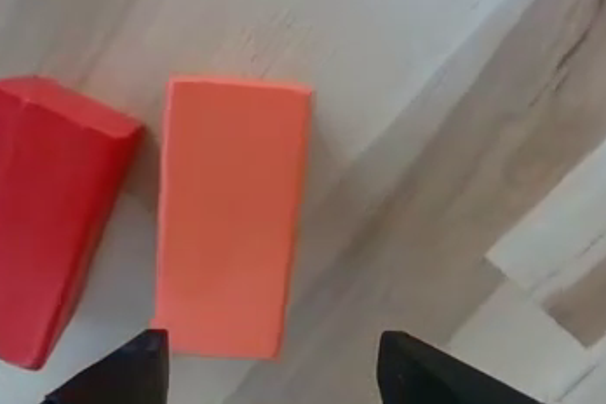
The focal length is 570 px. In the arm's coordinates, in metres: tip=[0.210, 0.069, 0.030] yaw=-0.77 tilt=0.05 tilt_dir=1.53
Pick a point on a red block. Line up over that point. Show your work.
Red block: pixel (32, 222)
Where the gripper would land: (280, 326)
Error right in the image ≈ -0.051 m
Error up in the image ≈ 0.024 m
Image right, in the arm's axes = (cos(yaw), sin(yaw)) = (cos(-0.77), sin(-0.77)) = (0.718, -0.696)
Image up, in the arm's axes = (-sin(yaw), cos(yaw)) = (0.696, 0.718)
Move = error right × image right + error up × image up = -0.051 × (0.718, -0.696) + 0.024 × (0.696, 0.718) = (-0.020, 0.053) m
Goal = tip + move = (0.210, 0.069) + (-0.020, 0.053) = (0.190, 0.122) m
Length of the move = √((-0.020)² + 0.053²) = 0.057 m
Lined up before the move (within 0.02 m)? 0.057 ≥ 0.02, so no
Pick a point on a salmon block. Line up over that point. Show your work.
Salmon block: pixel (230, 216)
Where the gripper would land: (280, 326)
Error right in the image ≈ -0.010 m
Error up in the image ≈ 0.025 m
Image right, in the arm's axes = (cos(yaw), sin(yaw)) = (cos(-0.77), sin(-0.77)) = (0.718, -0.696)
Image up, in the arm's axes = (-sin(yaw), cos(yaw)) = (0.696, 0.718)
Move = error right × image right + error up × image up = -0.010 × (0.718, -0.696) + 0.025 × (0.696, 0.718) = (0.010, 0.025) m
Goal = tip + move = (0.210, 0.069) + (0.010, 0.025) = (0.220, 0.094) m
Length of the move = √(0.010² + 0.025²) = 0.027 m
Lined up before the move (within 0.02 m)? 0.027 ≥ 0.02, so no
